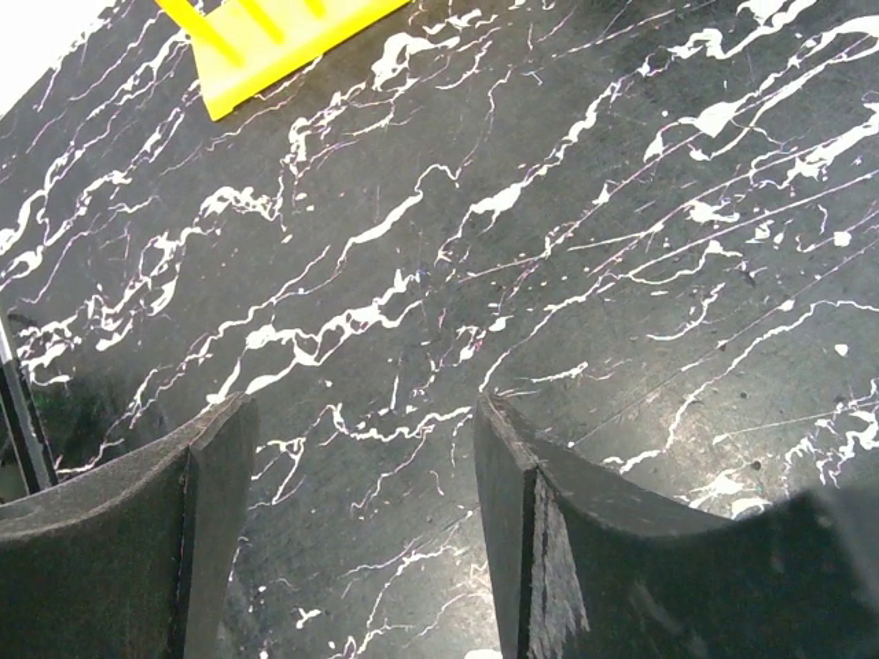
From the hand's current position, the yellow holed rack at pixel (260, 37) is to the left.
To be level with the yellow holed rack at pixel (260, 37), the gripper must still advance 12.9 inches.
